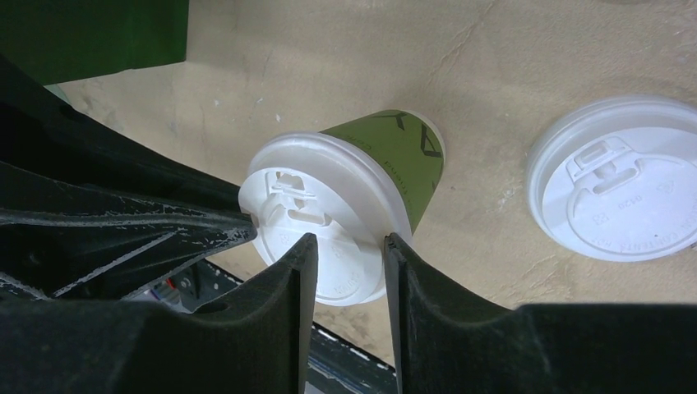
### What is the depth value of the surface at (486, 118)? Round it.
22 cm.

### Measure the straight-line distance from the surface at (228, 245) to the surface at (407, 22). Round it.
16 cm.

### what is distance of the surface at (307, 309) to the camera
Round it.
11 cm.

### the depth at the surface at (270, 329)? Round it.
7 cm.

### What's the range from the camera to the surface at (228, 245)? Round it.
17 cm.

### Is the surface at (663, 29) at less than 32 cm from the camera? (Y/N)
Y.

